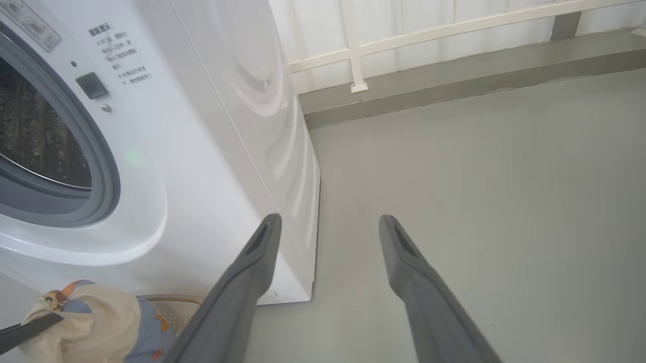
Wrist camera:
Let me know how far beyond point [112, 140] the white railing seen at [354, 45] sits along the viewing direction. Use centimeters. 73.2
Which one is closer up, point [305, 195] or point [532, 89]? point [305, 195]
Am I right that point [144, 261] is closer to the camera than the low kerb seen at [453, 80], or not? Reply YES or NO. YES
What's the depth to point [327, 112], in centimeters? 106.9
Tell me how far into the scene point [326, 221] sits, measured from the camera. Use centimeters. 68.6
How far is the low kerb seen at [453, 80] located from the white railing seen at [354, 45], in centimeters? 42.6
